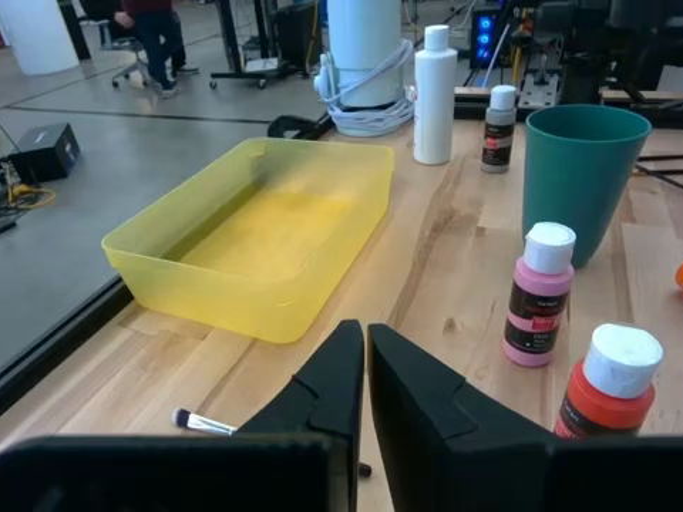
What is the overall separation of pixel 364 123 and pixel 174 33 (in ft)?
11.188

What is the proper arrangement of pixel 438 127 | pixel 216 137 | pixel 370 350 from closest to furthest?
pixel 370 350 < pixel 438 127 < pixel 216 137

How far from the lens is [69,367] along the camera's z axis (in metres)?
0.350

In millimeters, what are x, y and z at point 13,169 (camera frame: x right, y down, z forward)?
(-1978, -519, 2673)

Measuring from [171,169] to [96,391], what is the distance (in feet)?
7.909

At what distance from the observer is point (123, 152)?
280.7 centimetres

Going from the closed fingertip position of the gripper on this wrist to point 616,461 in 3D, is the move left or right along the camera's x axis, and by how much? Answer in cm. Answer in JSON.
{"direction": "right", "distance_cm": 1.6}

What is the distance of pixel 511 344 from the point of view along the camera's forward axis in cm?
32.1

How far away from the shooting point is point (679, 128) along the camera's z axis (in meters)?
0.649

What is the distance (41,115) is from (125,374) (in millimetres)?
4051

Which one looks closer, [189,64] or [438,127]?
[438,127]

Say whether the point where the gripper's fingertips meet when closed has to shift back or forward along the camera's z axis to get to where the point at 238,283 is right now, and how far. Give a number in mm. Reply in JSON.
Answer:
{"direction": "forward", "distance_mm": 219}

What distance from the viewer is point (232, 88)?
3595mm

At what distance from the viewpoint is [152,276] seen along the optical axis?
364 millimetres

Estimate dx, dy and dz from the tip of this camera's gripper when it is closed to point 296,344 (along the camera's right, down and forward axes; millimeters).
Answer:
(-41, 49, 249)

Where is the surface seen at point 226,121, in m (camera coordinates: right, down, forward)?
(-0.767, -0.895, 3.044)

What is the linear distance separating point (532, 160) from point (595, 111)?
74 mm

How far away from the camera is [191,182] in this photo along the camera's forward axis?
0.465m

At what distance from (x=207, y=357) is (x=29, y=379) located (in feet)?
0.448

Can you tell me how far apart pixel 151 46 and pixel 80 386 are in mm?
3747

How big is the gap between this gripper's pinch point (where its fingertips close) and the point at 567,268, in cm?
21.2

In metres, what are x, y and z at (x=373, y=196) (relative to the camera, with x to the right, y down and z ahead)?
(0.030, -0.057, 0.445)

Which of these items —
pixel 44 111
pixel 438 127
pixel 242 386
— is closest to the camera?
pixel 242 386

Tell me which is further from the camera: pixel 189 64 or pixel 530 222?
pixel 189 64

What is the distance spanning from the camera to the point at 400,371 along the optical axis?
8.0 cm

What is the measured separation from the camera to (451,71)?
55.5cm

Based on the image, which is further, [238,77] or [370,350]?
[238,77]
